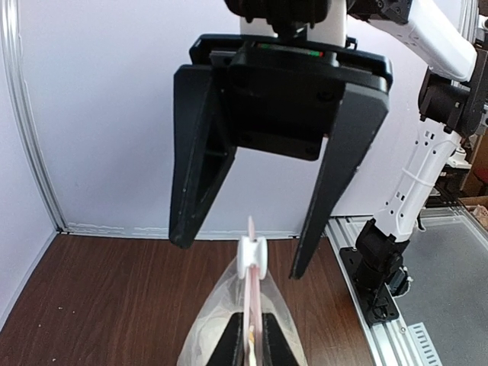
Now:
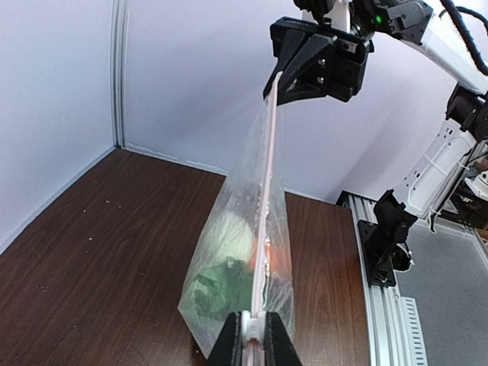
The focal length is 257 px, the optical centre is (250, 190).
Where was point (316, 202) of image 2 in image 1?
[288, 241]
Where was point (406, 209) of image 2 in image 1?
[396, 240]
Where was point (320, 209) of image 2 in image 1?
[293, 247]
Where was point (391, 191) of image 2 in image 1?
[373, 222]
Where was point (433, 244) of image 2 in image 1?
[426, 245]
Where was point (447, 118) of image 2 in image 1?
[423, 118]
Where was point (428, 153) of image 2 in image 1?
[409, 168]
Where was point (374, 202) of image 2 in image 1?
[351, 220]
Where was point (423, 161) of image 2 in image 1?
[405, 178]
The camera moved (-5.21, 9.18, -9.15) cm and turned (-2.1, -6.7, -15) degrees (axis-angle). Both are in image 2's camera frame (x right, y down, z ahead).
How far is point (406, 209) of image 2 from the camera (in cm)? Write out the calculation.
Same point in image 1: (396, 240)
Lens distortion: too large to triangulate
Depth ≈ 42.4 cm
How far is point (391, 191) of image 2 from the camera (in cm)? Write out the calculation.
Same point in image 1: (373, 222)
Lens distortion: too large to triangulate
Depth ≈ 46.9 cm
